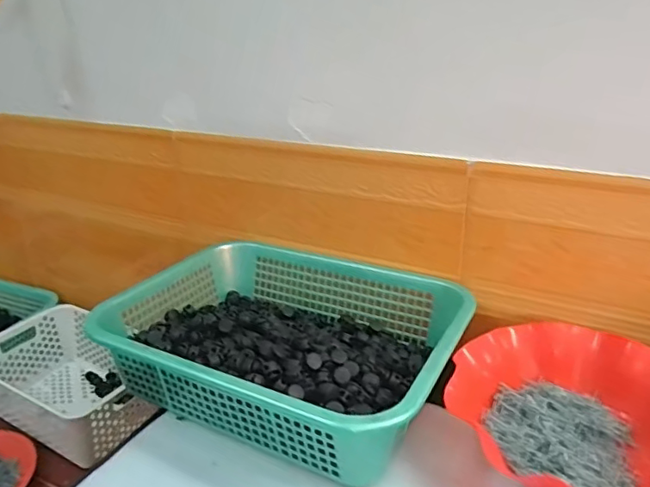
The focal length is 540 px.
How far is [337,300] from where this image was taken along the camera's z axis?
2.576ft

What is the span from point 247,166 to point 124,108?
1.292 feet

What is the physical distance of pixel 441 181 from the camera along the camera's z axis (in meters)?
0.659

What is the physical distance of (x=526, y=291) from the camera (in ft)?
2.214

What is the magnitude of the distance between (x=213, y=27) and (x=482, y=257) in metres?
0.752

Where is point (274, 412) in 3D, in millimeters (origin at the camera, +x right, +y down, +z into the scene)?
(-48, 156, 514)

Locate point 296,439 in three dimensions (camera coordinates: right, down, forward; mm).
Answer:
(-27, 180, 514)

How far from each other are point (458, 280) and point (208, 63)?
0.711m

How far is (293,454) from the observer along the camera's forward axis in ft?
1.727

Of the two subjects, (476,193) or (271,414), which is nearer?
(271,414)

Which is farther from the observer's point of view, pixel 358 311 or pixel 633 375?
pixel 358 311

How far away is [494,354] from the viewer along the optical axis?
0.627m

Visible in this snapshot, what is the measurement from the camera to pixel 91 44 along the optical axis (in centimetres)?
93.1

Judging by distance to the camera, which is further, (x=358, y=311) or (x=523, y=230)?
(x=358, y=311)

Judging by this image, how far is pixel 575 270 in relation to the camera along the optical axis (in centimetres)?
63.8

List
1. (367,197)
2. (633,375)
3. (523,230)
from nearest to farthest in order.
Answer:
(633,375), (523,230), (367,197)

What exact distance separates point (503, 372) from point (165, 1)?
88.7 centimetres

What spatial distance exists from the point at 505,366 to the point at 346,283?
239mm

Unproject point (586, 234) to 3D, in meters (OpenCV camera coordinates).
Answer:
(0.289, -0.011, 0.616)

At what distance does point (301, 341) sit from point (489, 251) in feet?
0.845

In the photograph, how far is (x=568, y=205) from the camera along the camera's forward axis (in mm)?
609

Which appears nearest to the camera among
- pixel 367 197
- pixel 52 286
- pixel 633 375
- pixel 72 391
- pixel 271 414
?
pixel 271 414

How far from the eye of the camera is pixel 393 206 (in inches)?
27.67
